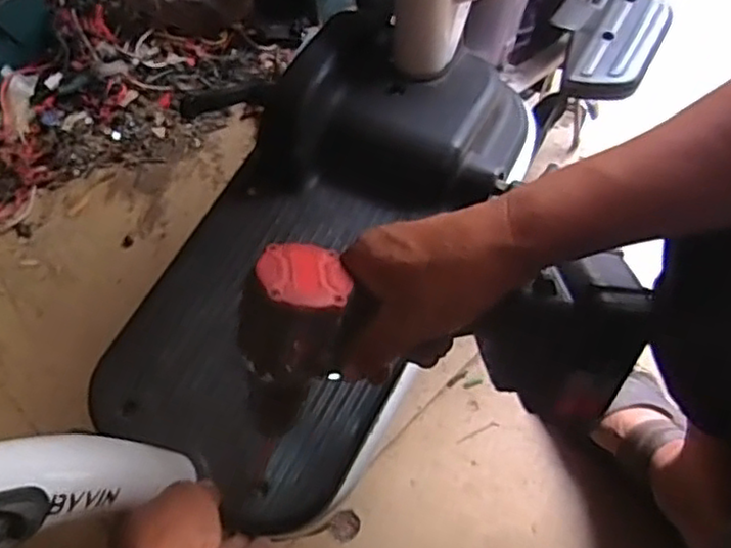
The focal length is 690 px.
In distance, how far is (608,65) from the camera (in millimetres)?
768

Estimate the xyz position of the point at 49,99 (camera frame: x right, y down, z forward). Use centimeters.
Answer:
(-50.2, -27.7, 108.9)

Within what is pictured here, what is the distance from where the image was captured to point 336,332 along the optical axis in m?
0.404

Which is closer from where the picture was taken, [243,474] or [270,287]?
[270,287]

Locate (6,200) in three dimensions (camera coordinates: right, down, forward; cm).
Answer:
(-54.3, -11.1, 103.7)

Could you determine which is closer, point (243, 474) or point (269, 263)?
point (269, 263)

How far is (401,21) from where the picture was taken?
63.8 cm

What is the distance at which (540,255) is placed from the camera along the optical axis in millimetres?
370

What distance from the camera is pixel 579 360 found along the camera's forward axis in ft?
1.396

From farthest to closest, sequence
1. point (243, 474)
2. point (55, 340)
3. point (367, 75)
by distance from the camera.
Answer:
point (55, 340) → point (367, 75) → point (243, 474)

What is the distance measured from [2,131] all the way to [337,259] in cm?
89.1

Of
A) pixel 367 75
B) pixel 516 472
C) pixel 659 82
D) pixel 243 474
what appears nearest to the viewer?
pixel 243 474

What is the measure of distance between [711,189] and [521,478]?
1.724 feet

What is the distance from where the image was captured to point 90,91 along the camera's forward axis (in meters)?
1.091

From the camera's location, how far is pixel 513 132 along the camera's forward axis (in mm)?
634

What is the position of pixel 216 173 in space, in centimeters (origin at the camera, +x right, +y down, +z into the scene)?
(-22.9, -15.5, 105.3)

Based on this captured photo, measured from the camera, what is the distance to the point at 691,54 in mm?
1343

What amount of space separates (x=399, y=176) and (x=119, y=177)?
0.604 metres

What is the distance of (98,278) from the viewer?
97.0cm

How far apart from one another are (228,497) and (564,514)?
420 millimetres

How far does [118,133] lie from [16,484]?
83.4 cm

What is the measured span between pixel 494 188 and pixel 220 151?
595 millimetres

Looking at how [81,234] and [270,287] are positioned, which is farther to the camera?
[81,234]
